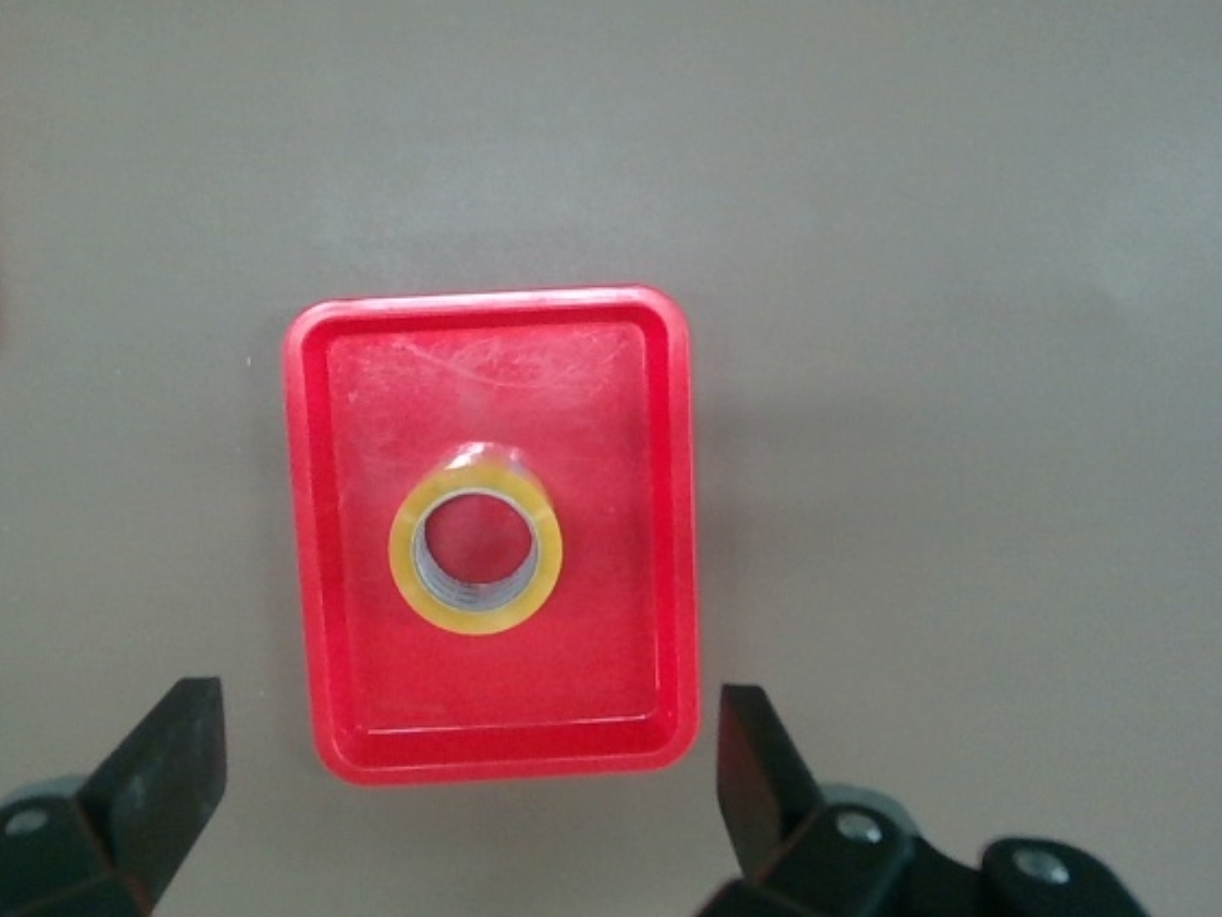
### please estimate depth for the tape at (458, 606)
0.546m.

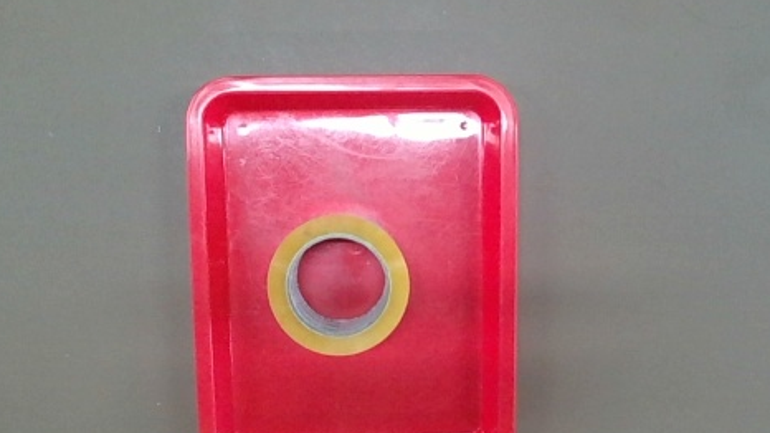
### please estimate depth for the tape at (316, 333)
0.501m.

